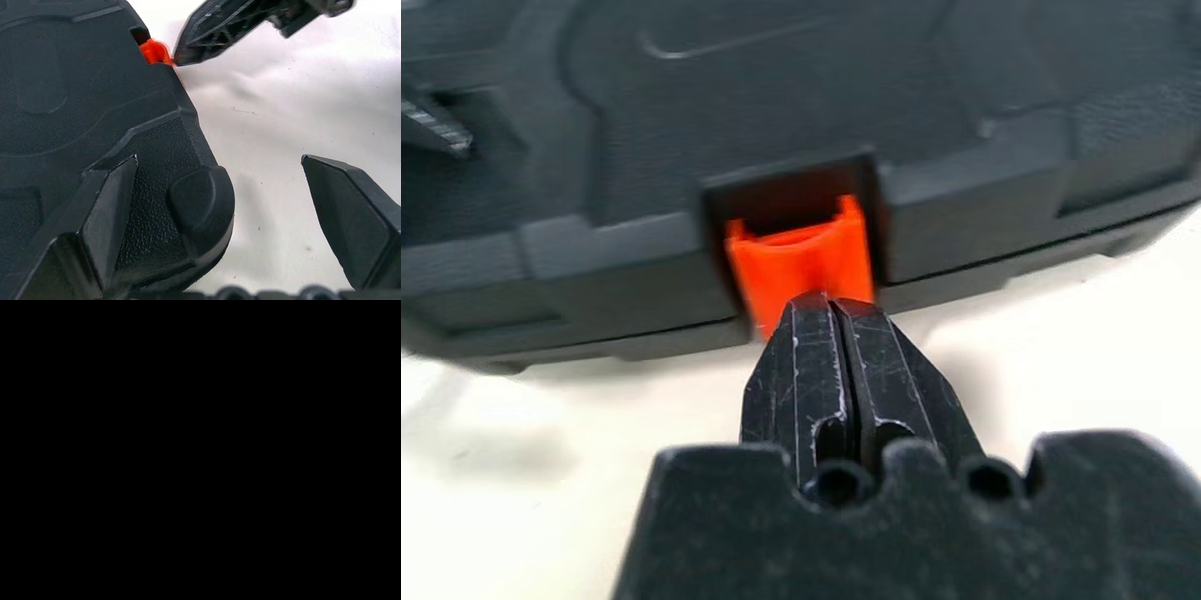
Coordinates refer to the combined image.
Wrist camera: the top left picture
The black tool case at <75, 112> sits 11.9 centimetres from the camera.
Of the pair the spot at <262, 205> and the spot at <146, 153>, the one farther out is the spot at <262, 205>.
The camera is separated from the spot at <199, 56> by 17.3 centimetres.
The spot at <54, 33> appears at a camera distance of 15.1 centimetres.
